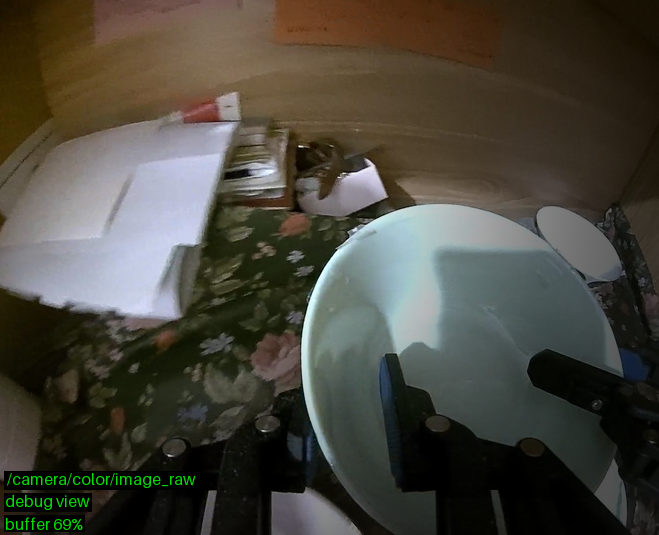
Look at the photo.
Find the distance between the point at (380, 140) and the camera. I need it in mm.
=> 297 millimeters
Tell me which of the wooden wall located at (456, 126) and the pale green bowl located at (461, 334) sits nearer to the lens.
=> the pale green bowl
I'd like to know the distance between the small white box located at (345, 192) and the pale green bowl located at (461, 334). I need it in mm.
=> 158 millimeters
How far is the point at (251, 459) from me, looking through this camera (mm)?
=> 62 millimeters
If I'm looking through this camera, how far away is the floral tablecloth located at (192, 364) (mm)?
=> 230 millimeters
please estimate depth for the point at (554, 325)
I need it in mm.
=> 128 millimeters
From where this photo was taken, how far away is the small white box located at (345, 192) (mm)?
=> 255 millimeters
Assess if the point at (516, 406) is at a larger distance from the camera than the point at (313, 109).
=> no
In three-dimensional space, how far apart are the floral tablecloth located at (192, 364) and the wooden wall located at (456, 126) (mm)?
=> 338 millimeters
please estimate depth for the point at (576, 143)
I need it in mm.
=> 281 millimeters
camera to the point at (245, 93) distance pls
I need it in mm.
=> 250 millimeters
